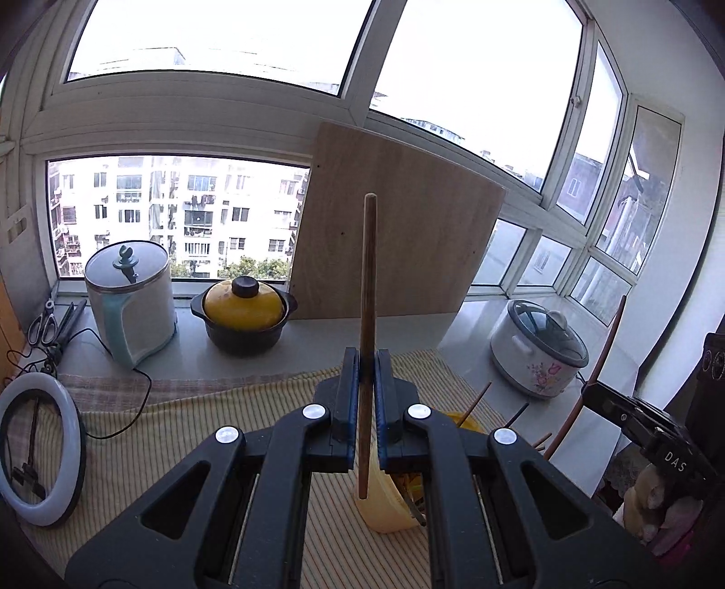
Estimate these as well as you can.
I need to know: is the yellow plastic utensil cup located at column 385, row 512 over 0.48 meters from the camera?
No
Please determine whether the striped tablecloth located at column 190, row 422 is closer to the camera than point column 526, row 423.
Yes
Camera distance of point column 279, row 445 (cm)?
Roughly 6.5 centimeters from the viewpoint.
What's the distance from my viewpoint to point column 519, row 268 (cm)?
That's 109.8 centimeters.
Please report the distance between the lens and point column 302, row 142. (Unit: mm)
I'd say 448 millimeters.
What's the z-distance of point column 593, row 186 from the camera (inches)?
Around 46.9 inches.
